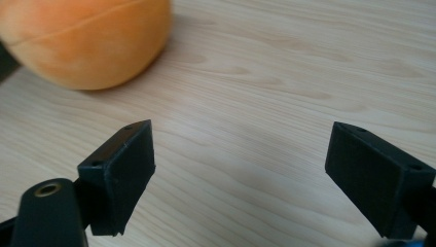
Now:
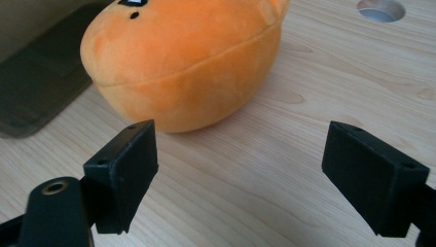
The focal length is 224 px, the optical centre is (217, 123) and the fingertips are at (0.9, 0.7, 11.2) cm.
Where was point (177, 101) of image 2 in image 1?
[75, 51]
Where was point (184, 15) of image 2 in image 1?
out of view
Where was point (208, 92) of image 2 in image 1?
[101, 43]
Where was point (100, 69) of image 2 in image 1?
[5, 29]
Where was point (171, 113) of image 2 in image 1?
[74, 63]
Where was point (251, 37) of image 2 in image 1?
[133, 0]
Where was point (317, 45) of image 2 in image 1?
[218, 18]
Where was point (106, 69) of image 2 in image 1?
[10, 28]
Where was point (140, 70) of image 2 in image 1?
[38, 27]
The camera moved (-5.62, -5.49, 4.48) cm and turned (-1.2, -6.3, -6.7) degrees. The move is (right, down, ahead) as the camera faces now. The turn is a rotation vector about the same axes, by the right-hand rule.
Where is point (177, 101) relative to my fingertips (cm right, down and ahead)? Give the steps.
Same point in image 1: (75, 51)
Lens distortion: small
Corrected for the turn = (75, 51) rotated by (1.2, 6.3, 6.7) degrees = (115, 36)
Shift in y = 36 - 101 = -65 px
Pixels from centre = 36 - 123 = -87 px
Depth = (focal length * move down - pixels from centre * move ahead) / shift = (224 * (-5.49) - (-87) * 4.48) / (-65) = (-1229.76 - (-389.76)) / (-65) = -840 / (-65) = 12.9 cm
Right of the camera = (x - centre x) * depth / focal length = (177 - 217) * 12.9 / 224 = -2.3 cm
Down from the camera = (y - centre y) * depth / focal length = (101 - 123) * 12.9 / 224 = -1.3 cm
From the fingertips = (right, down, depth) - fingertips = (-2.3, -1.3, 12.9) - (0.9, 0.7, 11.2) = (-3.2, -2.0, 1.7) cm
Between the fingers? no
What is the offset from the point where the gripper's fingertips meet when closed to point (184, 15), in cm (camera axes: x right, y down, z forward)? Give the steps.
Same point in image 1: out of view, so can't triangulate
Depth by eye ≈ 12.0 cm
Right of the camera = (x - centre x) * depth / focal length = (184 - 217) * 12.0 / 224 = -1.8 cm
Down from the camera = (y - centre y) * depth / focal length = (15 - 123) * 12.0 / 224 = -5.8 cm
From the fingertips = (right, down, depth) - fingertips = (-1.8, -5.8, 12.0) - (0.9, 0.7, 11.2) = (-2.7, -6.5, 0.8) cm
Between the fingers? no
